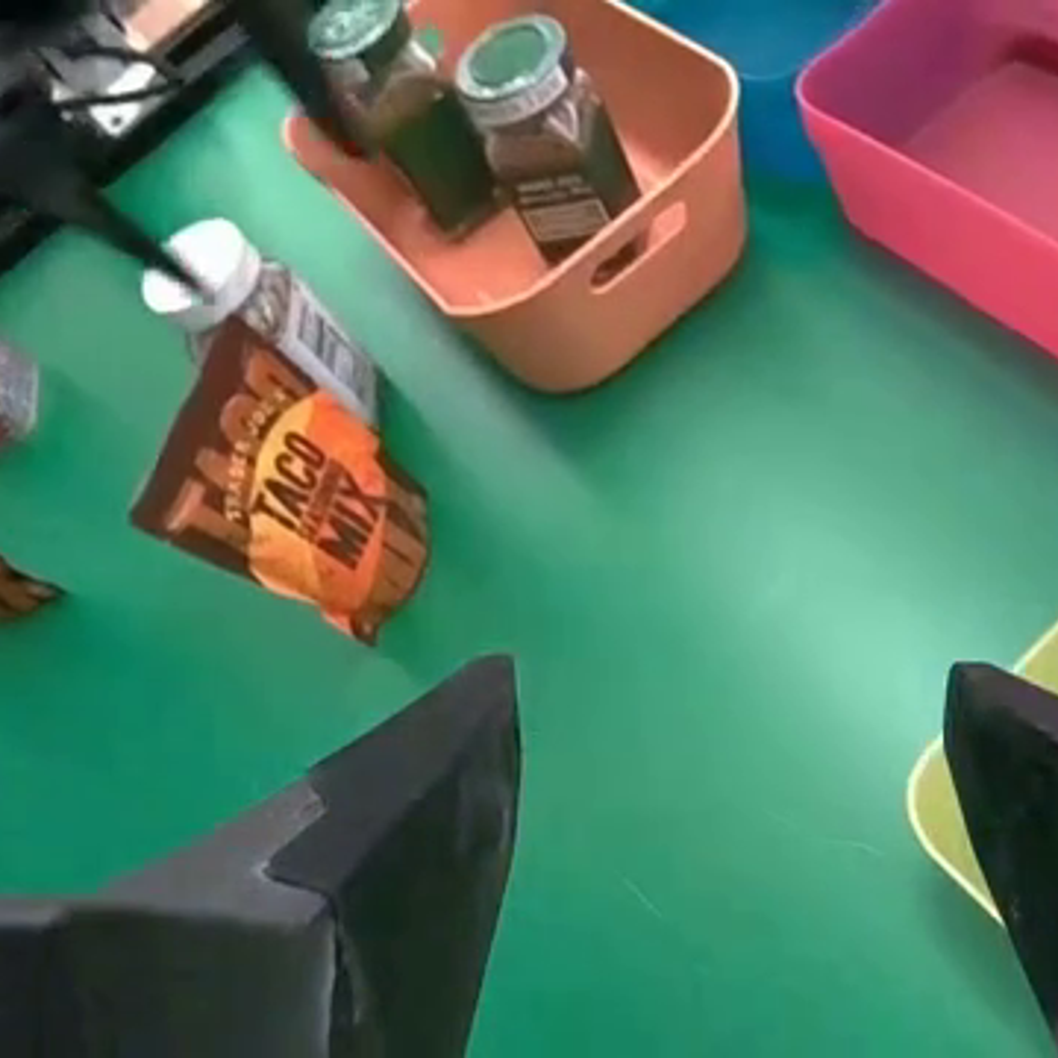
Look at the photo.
To make the centring error on the brown sachet located at (280, 498) worse, should the camera be rotated left or right? -> right
Taking min over x of the image's centre point and the white-capped jar, which would be picked, the object or the centre? -> the object
Would the brown sachet located at (280, 498) mostly fit inside a crop of the image's left half? -> yes
